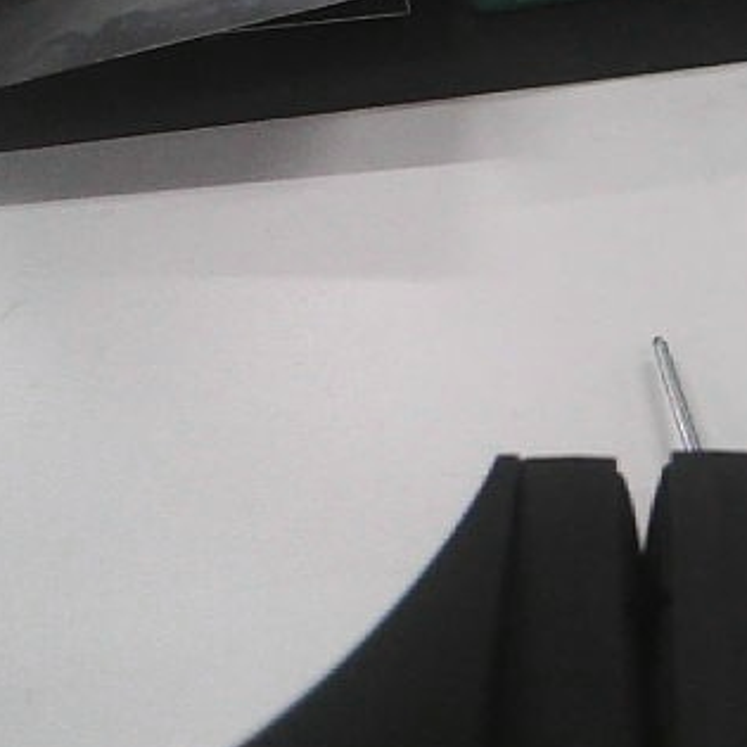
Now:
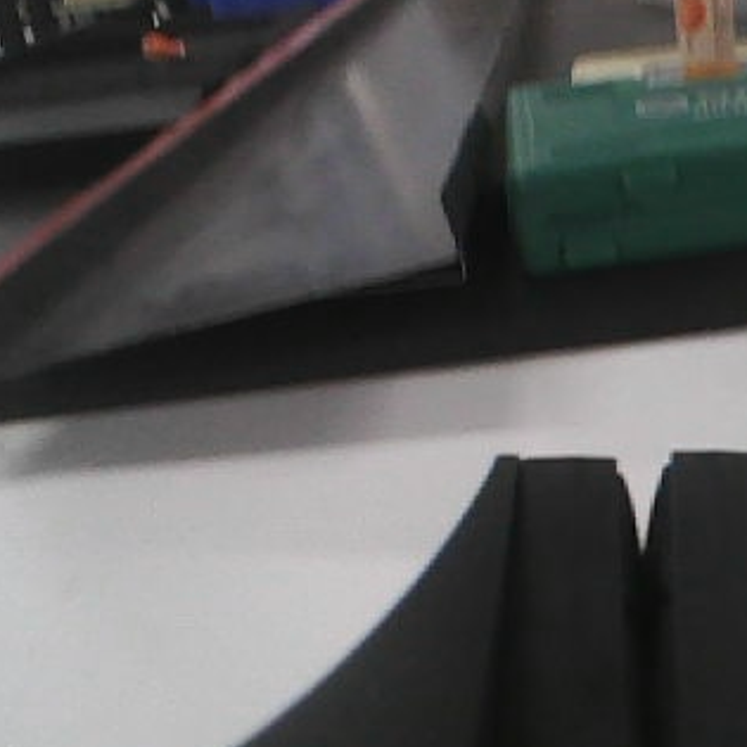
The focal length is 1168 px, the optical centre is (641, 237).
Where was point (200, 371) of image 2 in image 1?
[134, 109]
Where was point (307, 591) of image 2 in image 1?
[254, 318]
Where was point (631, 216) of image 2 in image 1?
out of view
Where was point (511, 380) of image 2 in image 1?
[460, 120]
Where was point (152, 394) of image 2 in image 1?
[86, 133]
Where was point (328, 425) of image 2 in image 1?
[271, 163]
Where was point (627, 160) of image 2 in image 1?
out of view
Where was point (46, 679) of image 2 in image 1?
out of view
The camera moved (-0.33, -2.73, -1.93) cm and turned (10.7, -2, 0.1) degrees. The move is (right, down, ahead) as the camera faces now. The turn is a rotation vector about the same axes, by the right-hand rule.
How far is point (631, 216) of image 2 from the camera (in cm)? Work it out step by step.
Match in image 1: out of view, so can't triangulate
Depth ≈ 78.4 cm
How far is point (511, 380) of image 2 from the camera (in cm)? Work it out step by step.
Match in image 1: (460, 120)
Lens distortion: small
With the camera's turn undone = (460, 120) rotated by (-10.7, 2, -0.1) degrees = (502, 339)
Parallax in y = 339 - 380 = -41 px
Pixels from centre = 339 - 237 = 102 px
Depth = (focal length × move down - pixels from centre × move ahead) / parallax = (1168 × (-2.73) - 102 × (-1.93)) / (-41) = (-3188.64 - (-196.86)) / (-41) = -2991.78 / (-41) = 73.0 cm
